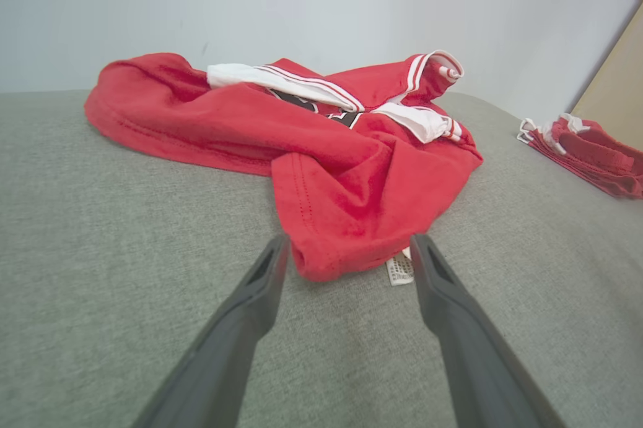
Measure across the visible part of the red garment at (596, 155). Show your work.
True size ~ 6.2 cm
Edges: (583, 178), (609, 135)
Size in pixels = sqrt((609 - 583)**2 + (178 - 135)**2) = 50 px
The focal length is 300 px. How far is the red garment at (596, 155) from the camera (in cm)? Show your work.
Distance from the camera = focal length * true size / size in pixels = 300 * 6.2 / 50 = 37.2 cm
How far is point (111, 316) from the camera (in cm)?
11.9
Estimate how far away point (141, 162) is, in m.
0.188
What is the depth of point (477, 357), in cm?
6.5
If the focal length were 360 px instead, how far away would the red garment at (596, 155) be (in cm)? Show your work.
Distance from the camera = focal length * true size / size in pixels = 360 * 6.2 / 50 = 44.6 cm
